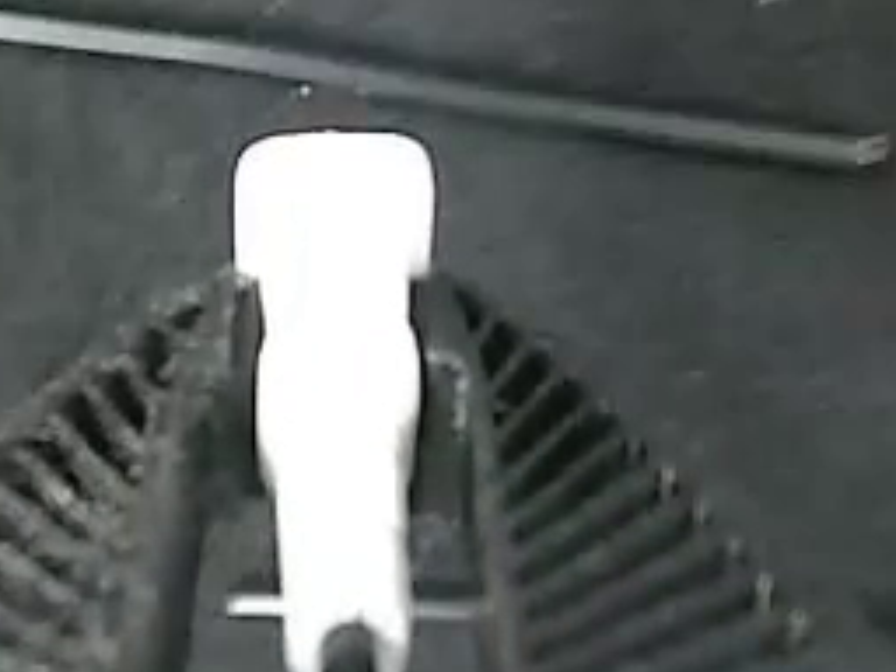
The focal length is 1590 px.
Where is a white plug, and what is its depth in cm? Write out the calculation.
Pixel: (330, 309)
Edges: (257, 413), (418, 413)
Size in pixels = 418 - 257 = 161 px
True size ≈ 1.2 cm
Distance = focal length · true size / size in pixels = 1590 · 1.2 / 161 = 11.9 cm
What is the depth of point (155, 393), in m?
0.115
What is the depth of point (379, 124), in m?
0.169
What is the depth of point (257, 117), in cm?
17.2
